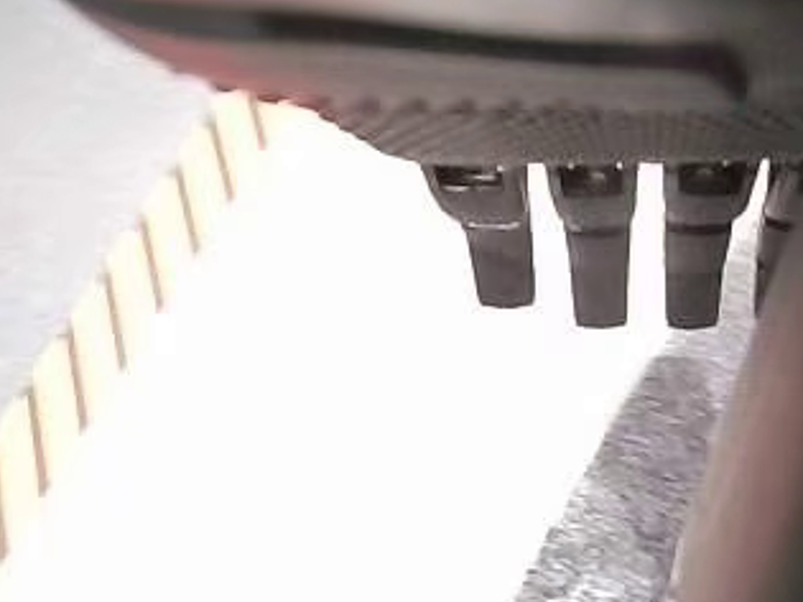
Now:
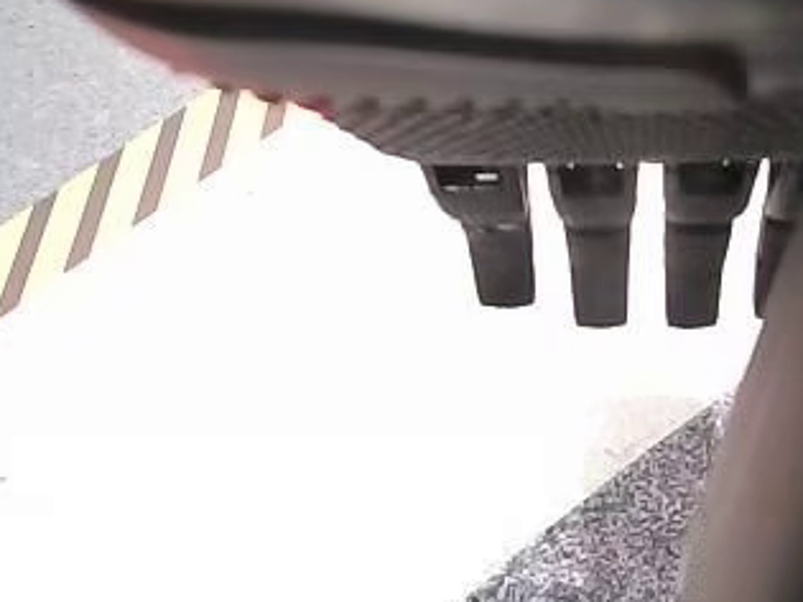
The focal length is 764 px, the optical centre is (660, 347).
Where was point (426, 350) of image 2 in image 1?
[416, 394]
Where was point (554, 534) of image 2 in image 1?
[582, 506]
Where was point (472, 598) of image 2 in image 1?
[530, 569]
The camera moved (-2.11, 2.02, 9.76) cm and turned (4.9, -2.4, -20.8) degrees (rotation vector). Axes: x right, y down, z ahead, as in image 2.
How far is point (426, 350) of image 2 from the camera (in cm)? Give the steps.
Match in image 1: (416, 394)
Lens distortion: small
Corrected for the turn = (416, 394) rotated by (-4.9, 2.4, 20.8) degrees = (437, 374)
Shift in y = 374 - 350 = 24 px
Pixels from centre = 374 - 347 = 27 px
Depth = (focal length * move down - pixels from centre * move ahead) / shift = (764 * 2.02 - 27 * 9.76) / 24 = (1543.28 - 263.52) / 24 = 1279.76 / 24 = 53.3 cm
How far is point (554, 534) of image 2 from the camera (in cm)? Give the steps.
Match in image 1: (582, 506)
Lens distortion: small
Corrected for the turn = (582, 506) rotated by (-4.9, 2.4, 20.8) degrees = (548, 540)
Shift in x = 548 - 554 = -6 px, too small to triangulate
Depth ~ 48.2 cm
